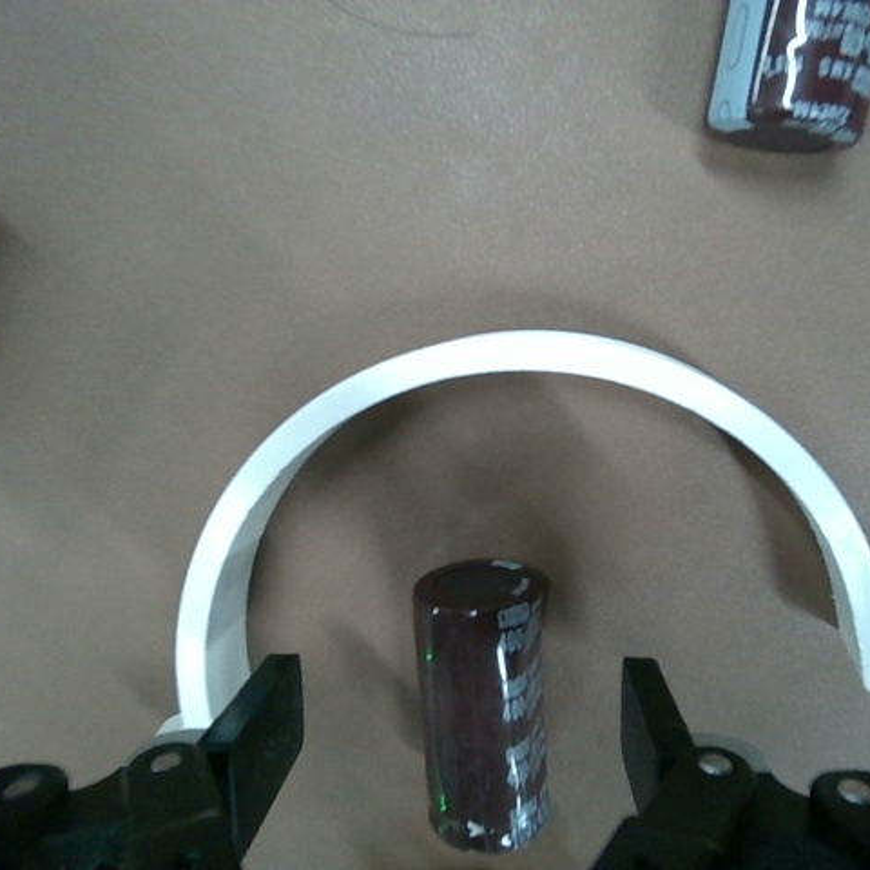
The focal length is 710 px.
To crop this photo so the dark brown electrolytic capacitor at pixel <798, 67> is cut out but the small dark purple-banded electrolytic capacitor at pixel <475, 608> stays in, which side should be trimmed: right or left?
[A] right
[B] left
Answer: [A]
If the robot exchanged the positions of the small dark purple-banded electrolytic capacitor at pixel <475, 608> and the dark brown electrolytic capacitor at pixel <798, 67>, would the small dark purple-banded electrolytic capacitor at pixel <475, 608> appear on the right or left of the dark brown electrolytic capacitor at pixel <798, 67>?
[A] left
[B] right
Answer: [B]
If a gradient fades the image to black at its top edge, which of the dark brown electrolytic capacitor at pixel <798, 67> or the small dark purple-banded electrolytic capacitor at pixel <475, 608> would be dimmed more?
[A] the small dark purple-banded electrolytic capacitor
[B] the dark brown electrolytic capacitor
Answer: [B]
